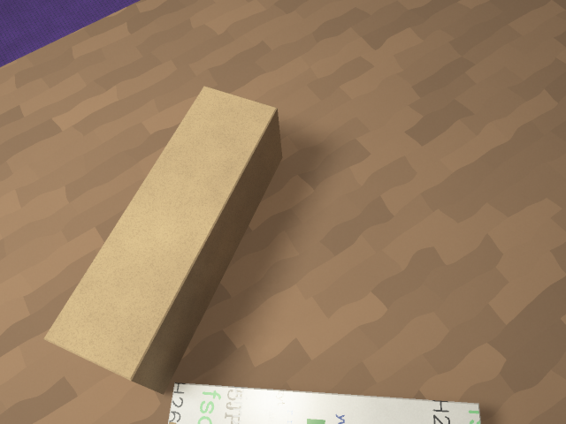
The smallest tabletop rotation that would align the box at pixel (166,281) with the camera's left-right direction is 67 degrees.
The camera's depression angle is 63 degrees.
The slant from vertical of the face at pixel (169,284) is 90 degrees.
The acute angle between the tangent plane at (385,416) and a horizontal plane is 0 degrees.
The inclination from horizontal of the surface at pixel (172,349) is 90 degrees.
